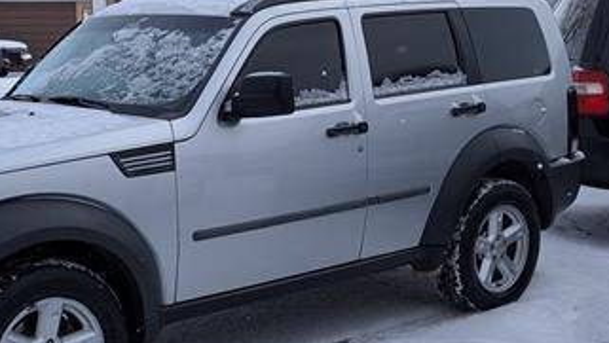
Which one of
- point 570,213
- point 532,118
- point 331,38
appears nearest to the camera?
point 331,38

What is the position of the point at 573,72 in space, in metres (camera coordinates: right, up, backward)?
(1.98, 0.72, -7.45)

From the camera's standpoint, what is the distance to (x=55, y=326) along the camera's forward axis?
382 cm

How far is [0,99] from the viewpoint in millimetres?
5135

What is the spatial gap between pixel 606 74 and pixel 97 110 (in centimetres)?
424

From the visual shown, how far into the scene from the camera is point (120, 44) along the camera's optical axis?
16.4 feet

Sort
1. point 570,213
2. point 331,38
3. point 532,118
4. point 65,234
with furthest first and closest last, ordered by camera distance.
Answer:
point 570,213
point 532,118
point 331,38
point 65,234

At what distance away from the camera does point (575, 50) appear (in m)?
7.66

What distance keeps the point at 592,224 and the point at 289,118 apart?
4.38 metres

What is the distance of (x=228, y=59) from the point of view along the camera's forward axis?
4.50 meters

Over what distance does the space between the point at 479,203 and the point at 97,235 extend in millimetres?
2435

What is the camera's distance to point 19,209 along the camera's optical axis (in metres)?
3.71

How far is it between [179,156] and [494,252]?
2315 mm

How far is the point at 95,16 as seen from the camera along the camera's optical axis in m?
5.48

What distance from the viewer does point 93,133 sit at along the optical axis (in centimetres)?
405

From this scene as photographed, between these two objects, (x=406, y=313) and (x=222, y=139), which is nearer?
(x=222, y=139)

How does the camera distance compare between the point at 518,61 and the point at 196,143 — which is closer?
the point at 196,143

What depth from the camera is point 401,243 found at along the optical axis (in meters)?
5.26

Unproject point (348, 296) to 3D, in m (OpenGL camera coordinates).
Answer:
(0.27, -0.78, -6.08)

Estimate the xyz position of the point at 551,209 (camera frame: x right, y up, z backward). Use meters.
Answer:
(1.47, -0.23, -6.01)

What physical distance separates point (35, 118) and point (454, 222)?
7.77 ft

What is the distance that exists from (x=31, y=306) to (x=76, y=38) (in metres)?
2.05
